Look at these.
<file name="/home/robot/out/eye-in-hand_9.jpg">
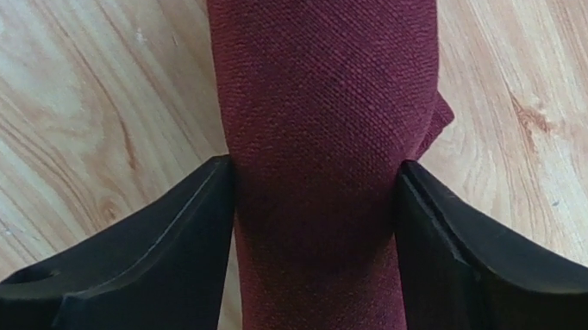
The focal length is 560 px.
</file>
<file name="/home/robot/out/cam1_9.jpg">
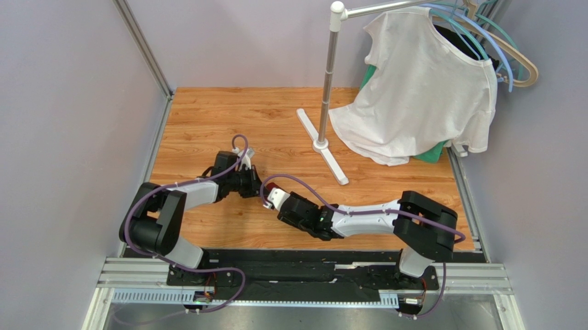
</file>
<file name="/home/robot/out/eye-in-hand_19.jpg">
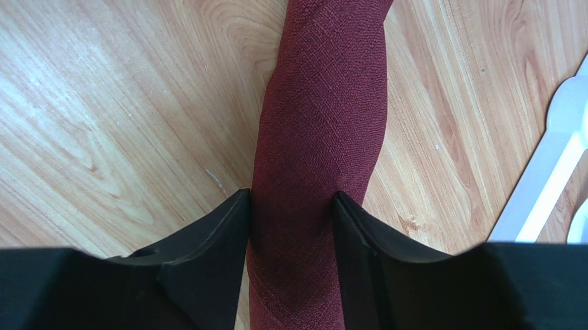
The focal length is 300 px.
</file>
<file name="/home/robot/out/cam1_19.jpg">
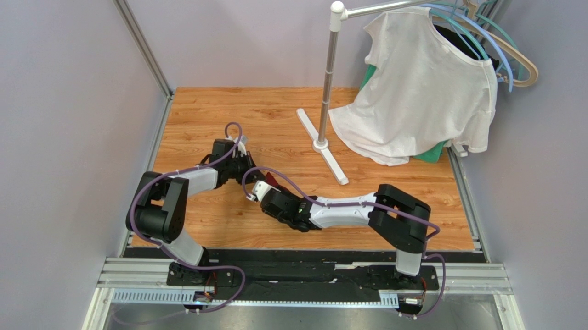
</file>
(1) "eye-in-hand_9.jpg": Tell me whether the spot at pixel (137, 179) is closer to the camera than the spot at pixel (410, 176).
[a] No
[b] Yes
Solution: a
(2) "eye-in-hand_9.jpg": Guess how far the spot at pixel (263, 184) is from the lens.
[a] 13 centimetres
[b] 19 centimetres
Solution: a
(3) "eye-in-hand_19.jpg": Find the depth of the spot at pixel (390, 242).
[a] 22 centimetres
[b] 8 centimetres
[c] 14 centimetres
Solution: b
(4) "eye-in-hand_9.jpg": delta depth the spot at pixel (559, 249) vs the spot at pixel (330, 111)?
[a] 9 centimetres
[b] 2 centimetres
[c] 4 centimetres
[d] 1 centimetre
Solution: a
